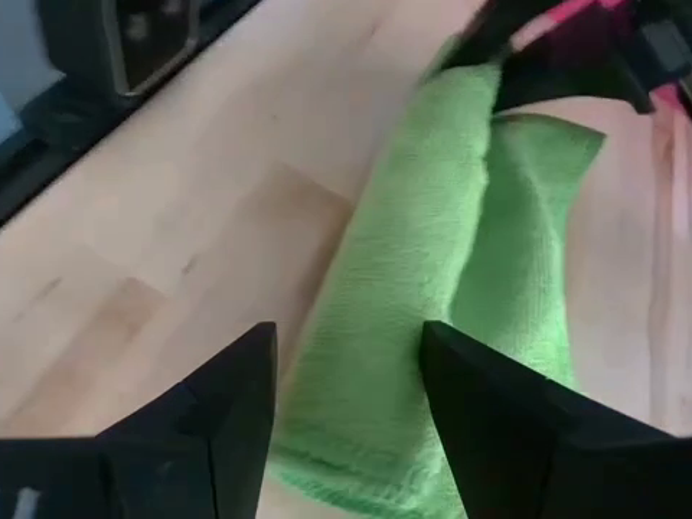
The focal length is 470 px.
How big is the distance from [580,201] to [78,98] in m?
0.205

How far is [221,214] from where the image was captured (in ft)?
0.506

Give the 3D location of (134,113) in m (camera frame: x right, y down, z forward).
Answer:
(-0.074, -0.051, 0.159)

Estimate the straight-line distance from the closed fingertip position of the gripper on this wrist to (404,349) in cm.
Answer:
1.1

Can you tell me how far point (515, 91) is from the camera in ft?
0.635

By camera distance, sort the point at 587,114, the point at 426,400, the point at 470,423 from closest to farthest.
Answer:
the point at 470,423
the point at 426,400
the point at 587,114

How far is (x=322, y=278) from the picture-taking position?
15.6cm

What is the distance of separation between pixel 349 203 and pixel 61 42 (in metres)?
0.102

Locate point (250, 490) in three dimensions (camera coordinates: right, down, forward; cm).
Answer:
(-1.6, 3.9, 7.8)

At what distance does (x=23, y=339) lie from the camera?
0.381 feet

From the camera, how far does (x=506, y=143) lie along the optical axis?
7.40 inches

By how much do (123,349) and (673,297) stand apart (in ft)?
0.720

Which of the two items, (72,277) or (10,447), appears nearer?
(10,447)

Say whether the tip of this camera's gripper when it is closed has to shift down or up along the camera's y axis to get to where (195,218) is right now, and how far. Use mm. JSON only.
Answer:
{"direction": "up", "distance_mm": 32}

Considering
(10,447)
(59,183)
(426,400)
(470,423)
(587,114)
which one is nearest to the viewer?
(10,447)

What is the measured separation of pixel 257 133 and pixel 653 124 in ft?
0.719

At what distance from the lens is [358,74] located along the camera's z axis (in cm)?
20.8

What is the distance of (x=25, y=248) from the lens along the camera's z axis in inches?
4.97

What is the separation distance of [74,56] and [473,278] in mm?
138

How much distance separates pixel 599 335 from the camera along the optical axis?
187 mm

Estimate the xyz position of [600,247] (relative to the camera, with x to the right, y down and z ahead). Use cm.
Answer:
(10.9, -0.5, 20.9)

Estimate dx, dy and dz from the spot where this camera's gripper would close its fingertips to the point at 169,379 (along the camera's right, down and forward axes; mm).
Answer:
(-51, 14, 16)

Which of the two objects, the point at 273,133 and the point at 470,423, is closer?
the point at 470,423

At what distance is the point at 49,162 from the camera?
13.8cm

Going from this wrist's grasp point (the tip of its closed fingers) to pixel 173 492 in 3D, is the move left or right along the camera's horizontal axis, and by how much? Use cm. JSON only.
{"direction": "left", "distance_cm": 2.0}

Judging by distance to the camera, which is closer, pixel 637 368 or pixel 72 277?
pixel 72 277

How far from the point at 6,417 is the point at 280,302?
0.255ft
